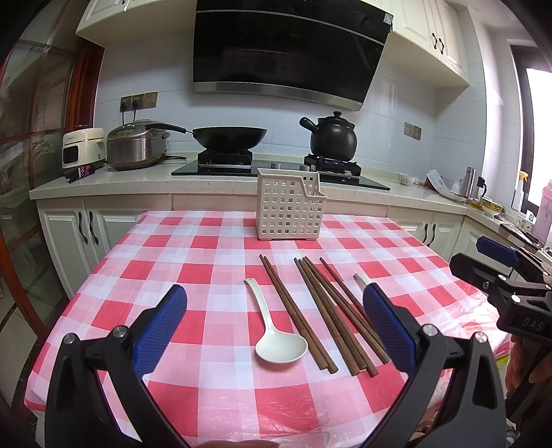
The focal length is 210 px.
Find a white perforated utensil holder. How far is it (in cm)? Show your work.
Location: (290, 200)
Endpoints: (257, 203), (324, 206)
Size in pixels = √((324 - 257)² + (206 - 203)²) = 67 px
Physical size ≈ 14.5 cm
Depth = focal length × physical size / size in pixels = 210 × 14.5 / 67 = 45.4 cm
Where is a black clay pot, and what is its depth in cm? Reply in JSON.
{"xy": [332, 137], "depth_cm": 79.1}
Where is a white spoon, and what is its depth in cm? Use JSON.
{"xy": [278, 347], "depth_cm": 20.9}
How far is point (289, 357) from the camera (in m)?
0.19
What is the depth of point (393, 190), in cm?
77.2
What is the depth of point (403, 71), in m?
0.96
